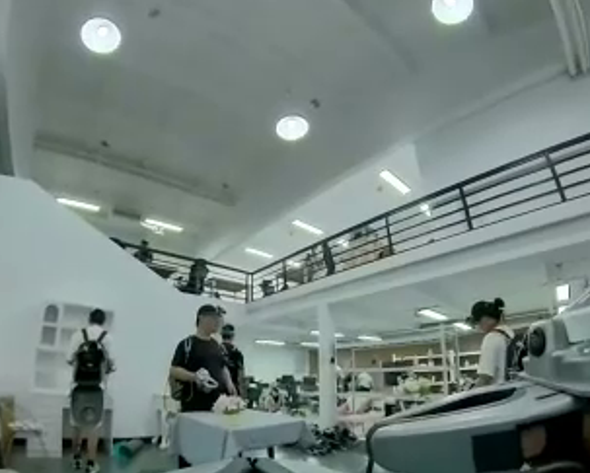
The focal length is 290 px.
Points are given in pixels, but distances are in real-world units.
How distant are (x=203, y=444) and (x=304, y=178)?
667.7 cm

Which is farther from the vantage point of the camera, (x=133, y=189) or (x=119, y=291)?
(x=133, y=189)

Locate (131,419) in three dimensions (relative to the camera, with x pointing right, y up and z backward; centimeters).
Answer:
(-230.3, -251.2, -320.2)

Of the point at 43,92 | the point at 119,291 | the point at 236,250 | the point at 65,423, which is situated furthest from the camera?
the point at 236,250

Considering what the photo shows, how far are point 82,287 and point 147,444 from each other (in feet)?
8.216

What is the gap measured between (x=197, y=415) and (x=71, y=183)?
808.7cm

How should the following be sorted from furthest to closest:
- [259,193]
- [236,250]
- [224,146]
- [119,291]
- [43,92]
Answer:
[236,250] → [259,193] → [224,146] → [43,92] → [119,291]

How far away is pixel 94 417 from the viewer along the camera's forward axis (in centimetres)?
210.2

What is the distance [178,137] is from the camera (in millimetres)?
6522

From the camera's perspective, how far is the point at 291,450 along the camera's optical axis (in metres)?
3.444

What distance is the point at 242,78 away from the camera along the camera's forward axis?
5.485 m

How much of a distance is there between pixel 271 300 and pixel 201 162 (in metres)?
3.865

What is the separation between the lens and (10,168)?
478.8 centimetres

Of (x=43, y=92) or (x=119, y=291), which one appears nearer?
(x=119, y=291)

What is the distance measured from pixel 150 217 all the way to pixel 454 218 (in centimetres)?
837.0

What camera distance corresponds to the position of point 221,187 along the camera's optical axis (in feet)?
27.052

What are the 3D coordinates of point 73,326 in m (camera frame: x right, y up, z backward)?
(-2.941, -1.057, -3.121)

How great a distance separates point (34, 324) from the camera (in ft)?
9.164

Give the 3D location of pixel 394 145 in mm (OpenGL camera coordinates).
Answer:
(1954, 1842, -5944)

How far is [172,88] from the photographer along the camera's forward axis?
17.782 feet

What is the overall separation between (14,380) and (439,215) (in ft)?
22.015

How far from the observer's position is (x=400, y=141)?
5.844 meters

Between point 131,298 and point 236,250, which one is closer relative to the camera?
point 131,298
